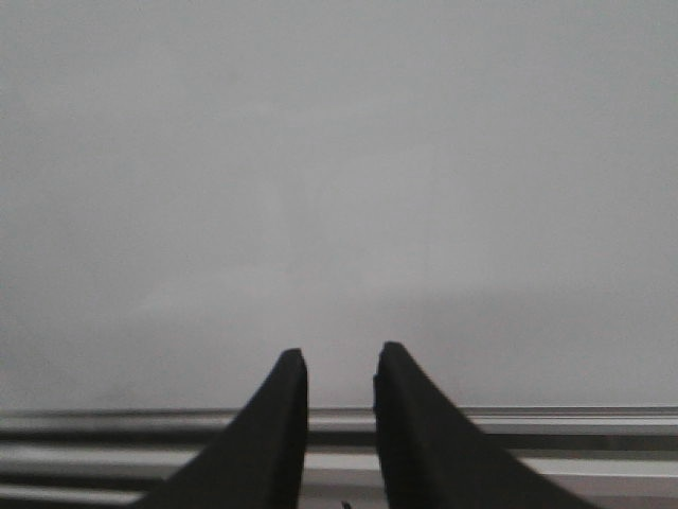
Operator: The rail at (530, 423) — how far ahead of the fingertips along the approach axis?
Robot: That'd be 16.2 cm.
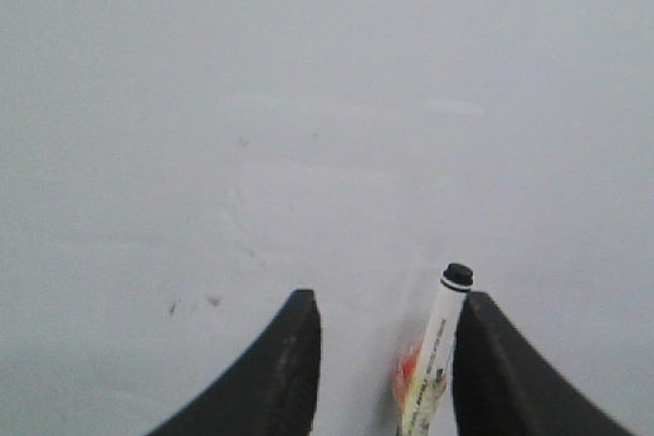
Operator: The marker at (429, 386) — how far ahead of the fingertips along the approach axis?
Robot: That'd be 15.4 cm.
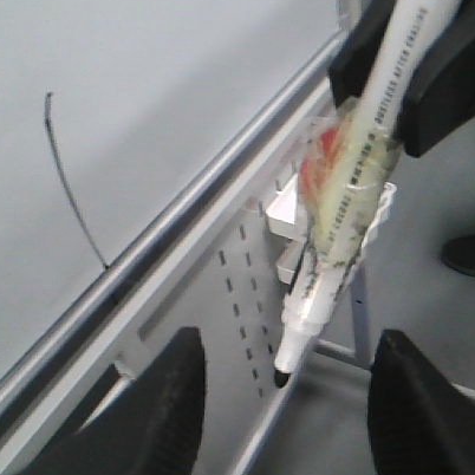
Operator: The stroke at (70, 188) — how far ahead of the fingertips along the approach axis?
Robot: That'd be 26.7 cm.
